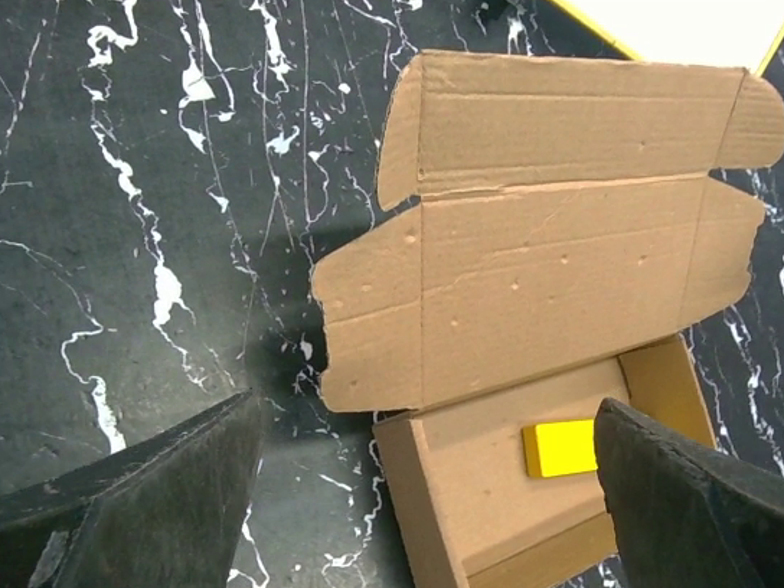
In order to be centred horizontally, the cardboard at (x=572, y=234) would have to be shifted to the left.
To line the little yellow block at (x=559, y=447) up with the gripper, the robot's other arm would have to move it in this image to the left.
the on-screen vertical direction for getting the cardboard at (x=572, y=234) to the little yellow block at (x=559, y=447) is down
